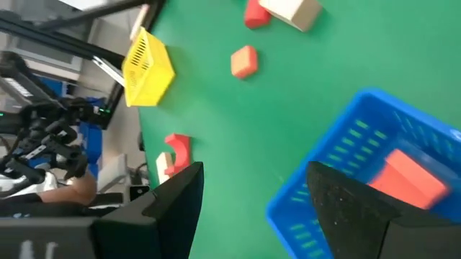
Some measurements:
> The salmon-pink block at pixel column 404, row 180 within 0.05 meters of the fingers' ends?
no
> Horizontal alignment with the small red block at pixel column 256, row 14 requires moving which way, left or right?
Looks like right.
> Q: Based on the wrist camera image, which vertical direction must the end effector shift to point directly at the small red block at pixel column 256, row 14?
The answer is up.
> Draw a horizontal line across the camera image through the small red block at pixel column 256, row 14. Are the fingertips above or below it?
In the camera image, the fingertips are below the small red block at pixel column 256, row 14.
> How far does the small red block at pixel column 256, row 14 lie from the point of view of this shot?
The camera is 0.278 meters from the small red block at pixel column 256, row 14.
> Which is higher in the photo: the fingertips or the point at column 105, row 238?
In the photo, the fingertips appear higher than the point at column 105, row 238.
